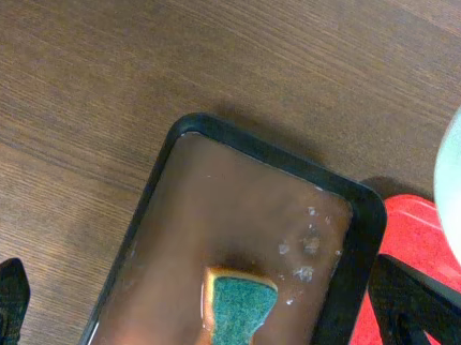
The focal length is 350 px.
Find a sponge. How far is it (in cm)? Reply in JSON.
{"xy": [239, 293], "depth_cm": 26.0}
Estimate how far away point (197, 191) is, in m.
0.29
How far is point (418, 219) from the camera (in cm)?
32.2
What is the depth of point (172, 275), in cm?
27.9
